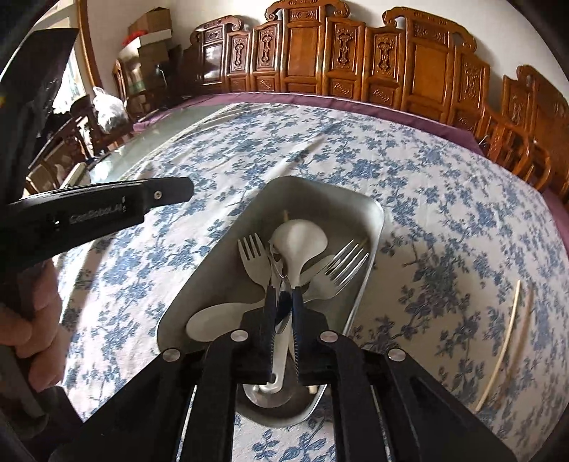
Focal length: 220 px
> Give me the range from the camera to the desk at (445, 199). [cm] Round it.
Roughly 27 centimetres
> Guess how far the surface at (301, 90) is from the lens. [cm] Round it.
Roughly 106 centimetres
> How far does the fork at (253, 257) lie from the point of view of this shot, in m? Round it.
Roughly 0.21 metres
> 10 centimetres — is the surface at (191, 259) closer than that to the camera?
Nope
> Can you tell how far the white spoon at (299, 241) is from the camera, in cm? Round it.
Roughly 20 centimetres
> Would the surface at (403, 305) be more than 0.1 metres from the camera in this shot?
Yep
